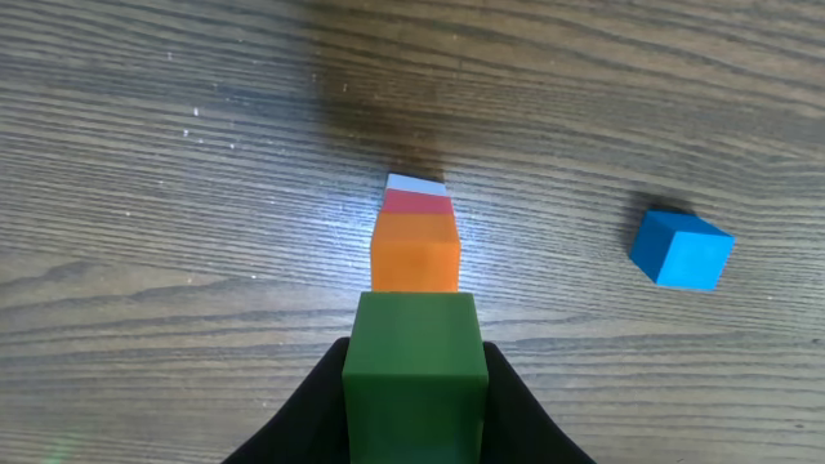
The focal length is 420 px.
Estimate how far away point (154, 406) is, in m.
0.244
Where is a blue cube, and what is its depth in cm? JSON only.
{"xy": [681, 248], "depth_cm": 17.5}
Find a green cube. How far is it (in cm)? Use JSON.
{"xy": [415, 374], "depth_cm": 7.3}
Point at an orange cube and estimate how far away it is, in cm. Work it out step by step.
Location: (415, 255)
Edges: (371, 252), (459, 252)
Size in pixels = 459 - 371 = 88 px
True size: about 2.5 cm
Depth = focal length * true size / size in pixels = 420 * 2.5 / 88 = 11.9 cm
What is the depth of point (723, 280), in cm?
21.0
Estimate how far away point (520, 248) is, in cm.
20.4
